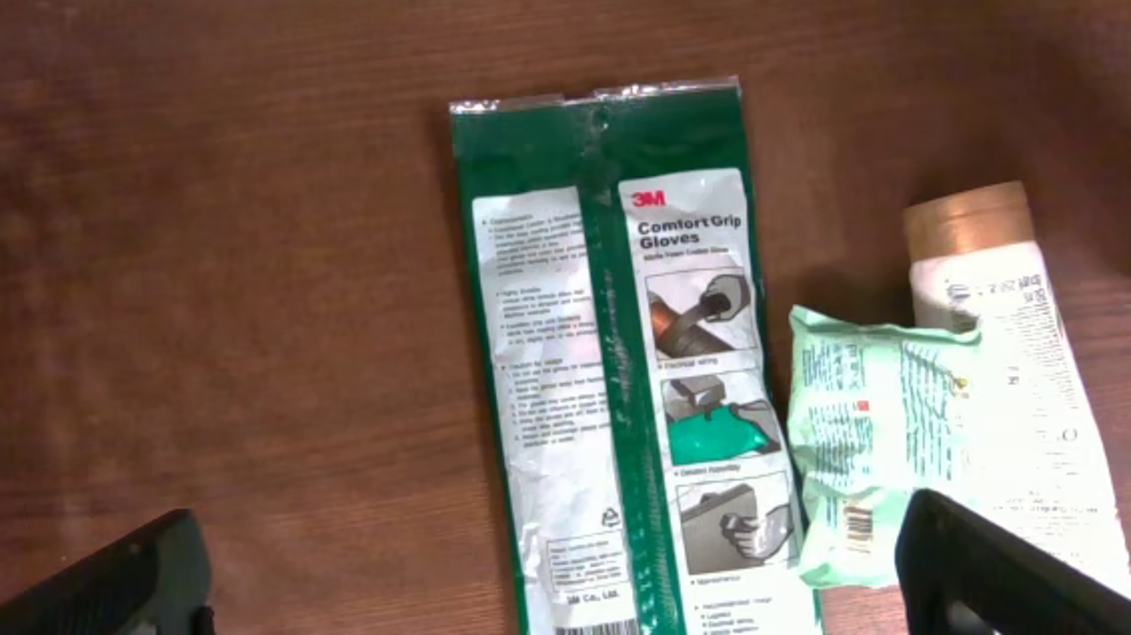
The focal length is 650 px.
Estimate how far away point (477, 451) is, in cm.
30.4
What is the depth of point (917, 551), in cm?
8.7
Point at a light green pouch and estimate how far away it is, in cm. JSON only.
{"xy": [885, 375], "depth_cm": 27.2}
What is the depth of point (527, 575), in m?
0.285
